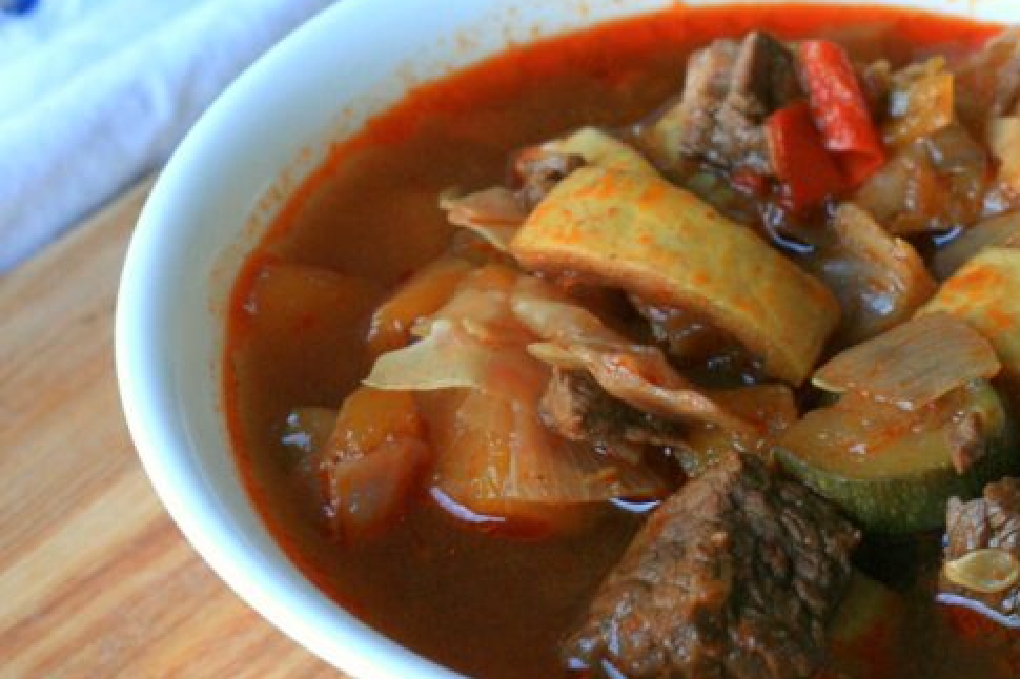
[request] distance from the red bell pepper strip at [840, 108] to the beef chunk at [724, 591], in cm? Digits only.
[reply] 8.4
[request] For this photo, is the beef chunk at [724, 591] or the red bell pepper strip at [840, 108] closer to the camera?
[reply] beef chunk
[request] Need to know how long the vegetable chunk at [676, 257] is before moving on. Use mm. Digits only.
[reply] 38
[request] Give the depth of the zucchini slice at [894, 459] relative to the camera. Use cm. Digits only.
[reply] 45.0
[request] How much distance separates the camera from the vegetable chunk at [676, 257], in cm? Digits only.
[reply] 46.9
